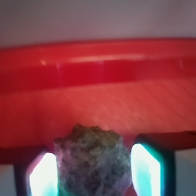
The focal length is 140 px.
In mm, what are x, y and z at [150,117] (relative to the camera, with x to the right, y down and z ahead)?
(39, 15, 100)

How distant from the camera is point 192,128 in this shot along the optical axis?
10.0 centimetres

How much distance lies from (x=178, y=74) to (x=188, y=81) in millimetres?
11

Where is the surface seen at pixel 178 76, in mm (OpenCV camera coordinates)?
(64, -18, 107)

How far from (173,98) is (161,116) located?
0.019m

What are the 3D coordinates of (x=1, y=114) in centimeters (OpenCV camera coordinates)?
(-7.2, 1.2, 9.5)

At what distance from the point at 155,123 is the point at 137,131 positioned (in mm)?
15

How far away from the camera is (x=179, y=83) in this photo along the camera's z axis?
107 millimetres

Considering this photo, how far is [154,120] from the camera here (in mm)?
100

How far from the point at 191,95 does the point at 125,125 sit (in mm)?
59

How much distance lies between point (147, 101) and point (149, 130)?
0.021 metres

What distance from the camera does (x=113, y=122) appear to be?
0.098 meters

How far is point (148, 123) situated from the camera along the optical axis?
3.91 inches

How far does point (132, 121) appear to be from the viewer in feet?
0.326

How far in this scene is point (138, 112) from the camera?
0.101 m

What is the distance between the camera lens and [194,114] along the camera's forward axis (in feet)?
0.336

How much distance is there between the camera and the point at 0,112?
95mm
